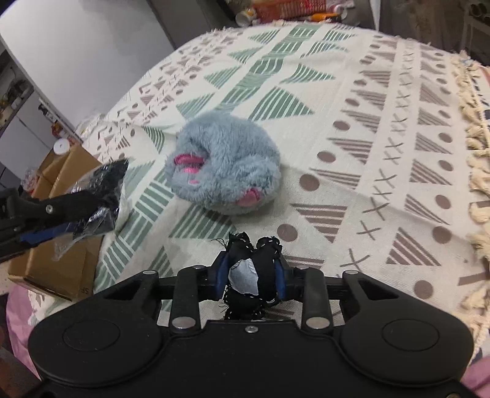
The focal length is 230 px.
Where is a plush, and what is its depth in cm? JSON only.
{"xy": [223, 165], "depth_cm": 15.7}
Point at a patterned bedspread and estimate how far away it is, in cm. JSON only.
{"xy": [359, 112], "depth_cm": 22.7}
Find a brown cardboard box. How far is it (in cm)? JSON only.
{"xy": [67, 278], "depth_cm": 19.0}
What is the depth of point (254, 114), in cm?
26.4
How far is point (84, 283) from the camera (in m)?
0.212
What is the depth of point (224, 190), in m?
0.158
